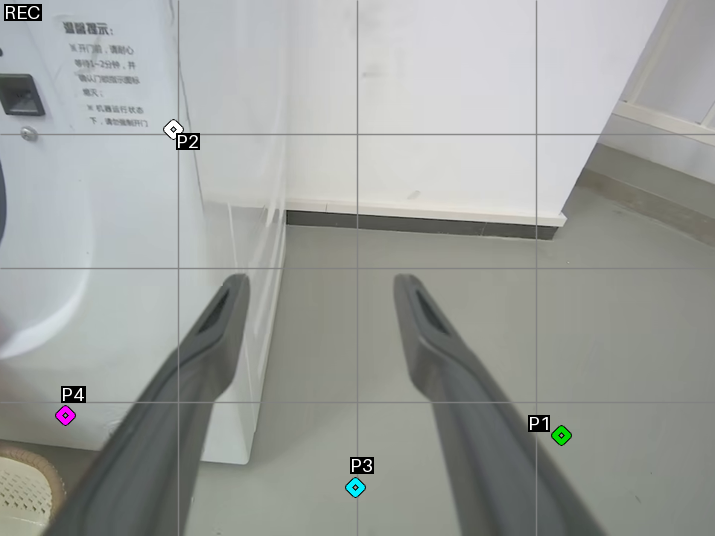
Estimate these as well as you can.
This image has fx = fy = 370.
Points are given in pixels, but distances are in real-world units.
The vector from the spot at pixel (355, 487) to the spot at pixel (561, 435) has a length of 33.2 cm.
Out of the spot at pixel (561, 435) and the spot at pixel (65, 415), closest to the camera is the spot at pixel (65, 415).
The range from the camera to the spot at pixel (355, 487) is 49.7 cm.
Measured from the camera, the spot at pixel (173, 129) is 18.0 cm away.
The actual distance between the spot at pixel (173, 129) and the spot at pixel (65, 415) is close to 38.9 cm.
